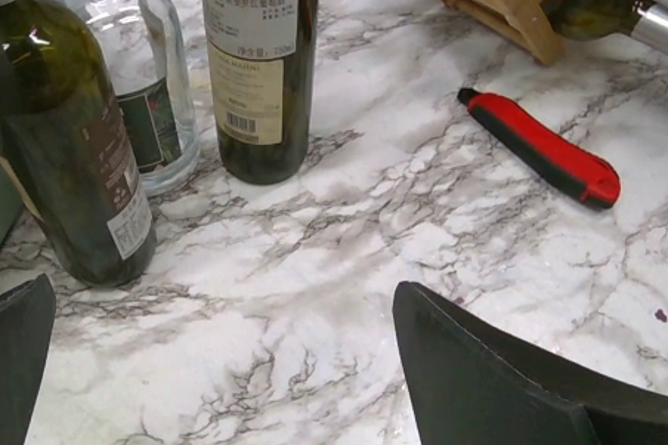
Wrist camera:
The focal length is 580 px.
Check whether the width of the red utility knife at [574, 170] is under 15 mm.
No.
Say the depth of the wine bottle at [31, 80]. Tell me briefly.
271 mm or so.
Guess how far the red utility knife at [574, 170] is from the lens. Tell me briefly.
444 mm.
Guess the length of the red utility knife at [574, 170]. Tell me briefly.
Maybe 155 mm.
